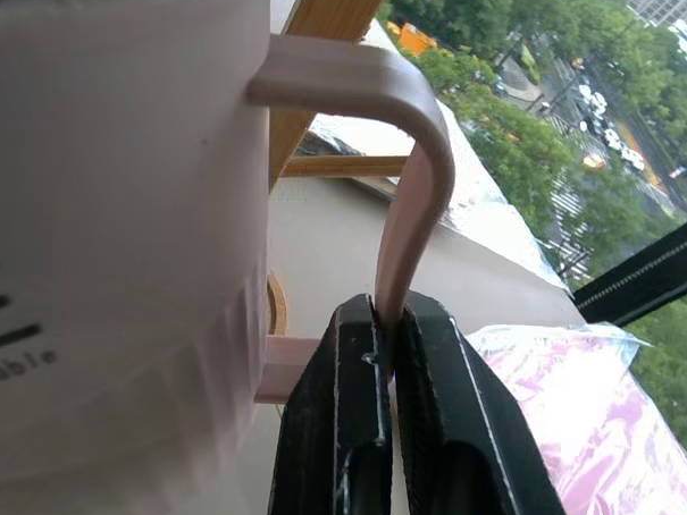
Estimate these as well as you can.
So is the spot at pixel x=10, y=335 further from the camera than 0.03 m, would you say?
yes

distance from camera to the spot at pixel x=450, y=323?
0.078 m

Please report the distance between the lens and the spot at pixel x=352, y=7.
0.115 m

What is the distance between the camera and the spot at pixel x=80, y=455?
0.084 m

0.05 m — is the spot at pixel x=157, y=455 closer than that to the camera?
no

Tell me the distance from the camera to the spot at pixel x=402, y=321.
0.080 m

